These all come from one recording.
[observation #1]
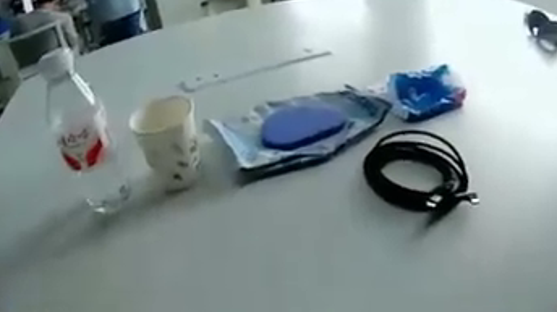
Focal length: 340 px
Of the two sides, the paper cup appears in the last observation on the left.
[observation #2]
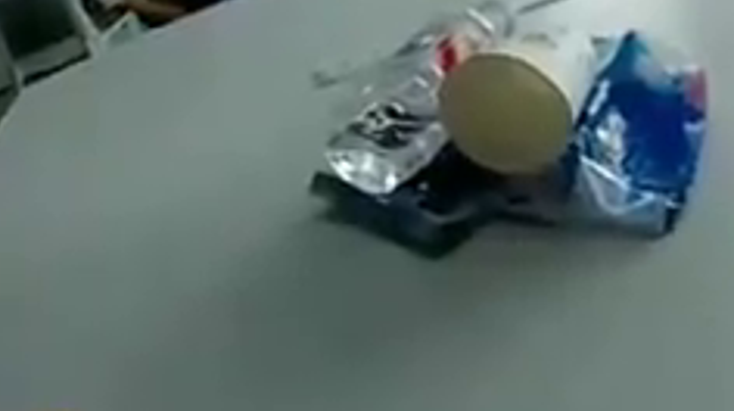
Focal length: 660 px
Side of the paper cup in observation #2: right.
